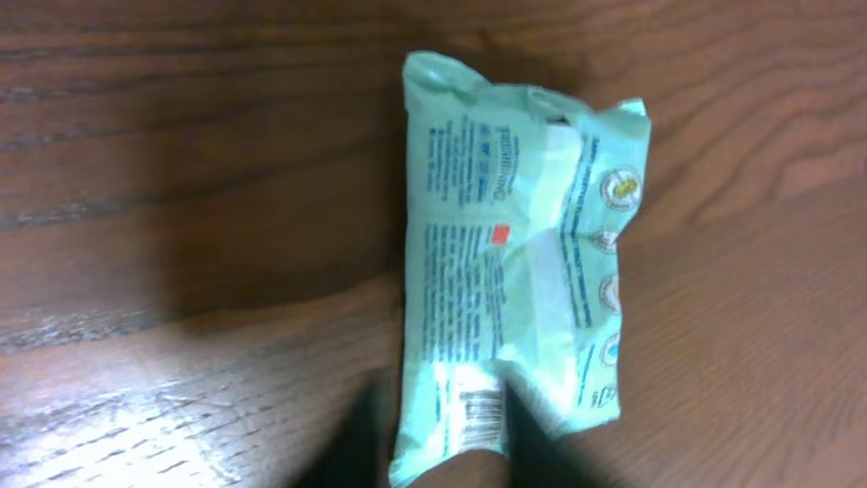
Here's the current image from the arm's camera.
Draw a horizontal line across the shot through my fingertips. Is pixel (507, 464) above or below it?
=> Below.
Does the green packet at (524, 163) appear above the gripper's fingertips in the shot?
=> Yes.
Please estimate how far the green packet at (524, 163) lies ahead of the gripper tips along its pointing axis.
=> 4.7 cm.
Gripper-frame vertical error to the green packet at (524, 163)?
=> 4.1 cm up.
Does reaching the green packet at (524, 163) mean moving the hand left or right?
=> Right.
